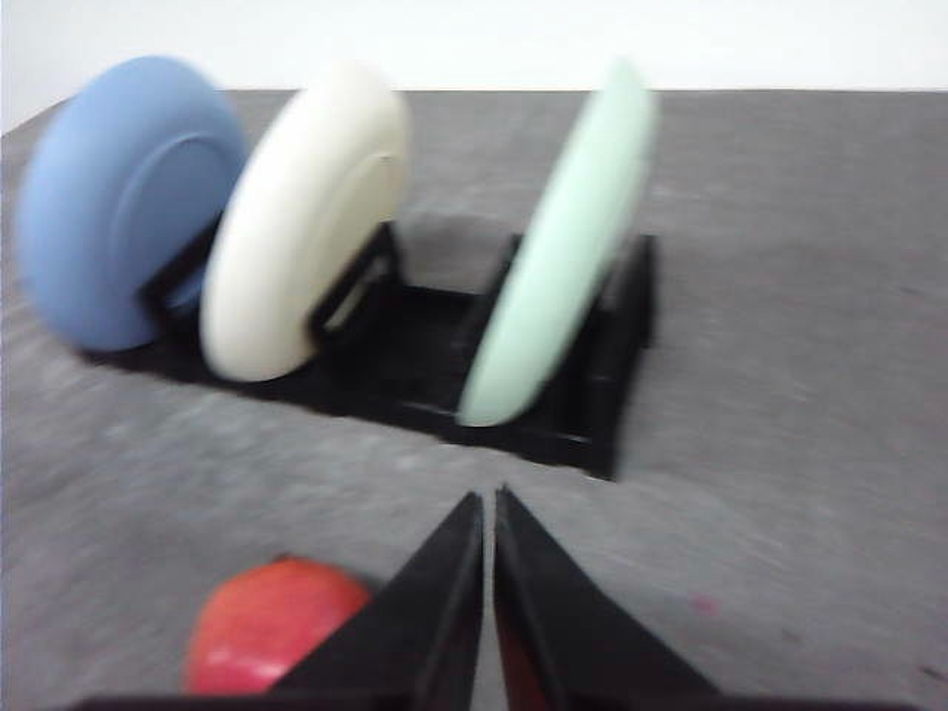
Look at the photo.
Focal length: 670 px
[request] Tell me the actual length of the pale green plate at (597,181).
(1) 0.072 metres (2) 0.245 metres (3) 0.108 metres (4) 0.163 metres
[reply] 4
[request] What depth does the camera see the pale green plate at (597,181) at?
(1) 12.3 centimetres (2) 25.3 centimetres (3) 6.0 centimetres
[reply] 2
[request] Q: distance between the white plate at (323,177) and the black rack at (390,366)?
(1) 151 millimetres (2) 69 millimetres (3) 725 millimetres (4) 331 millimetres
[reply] 1
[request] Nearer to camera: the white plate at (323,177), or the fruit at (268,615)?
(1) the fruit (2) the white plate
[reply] 1
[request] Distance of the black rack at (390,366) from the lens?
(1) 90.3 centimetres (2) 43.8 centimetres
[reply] 2
